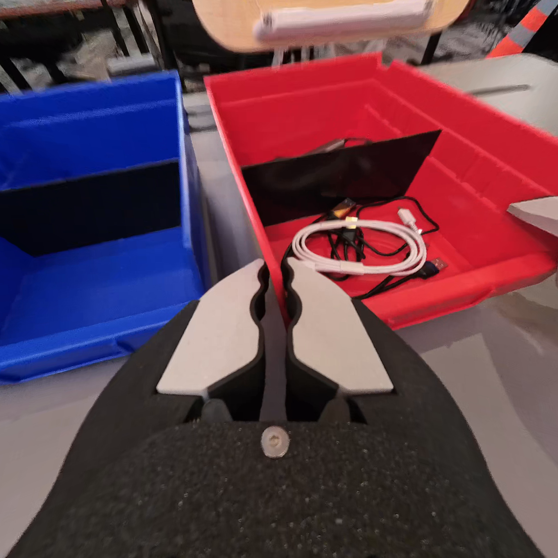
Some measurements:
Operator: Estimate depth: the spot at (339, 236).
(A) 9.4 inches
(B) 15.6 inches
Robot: (A) 9.4 inches
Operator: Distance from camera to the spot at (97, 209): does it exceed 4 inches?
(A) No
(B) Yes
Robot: (B) Yes
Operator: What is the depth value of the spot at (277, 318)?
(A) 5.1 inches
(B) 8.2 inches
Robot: (B) 8.2 inches
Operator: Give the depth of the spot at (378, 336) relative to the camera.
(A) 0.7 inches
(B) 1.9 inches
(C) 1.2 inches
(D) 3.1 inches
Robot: (D) 3.1 inches
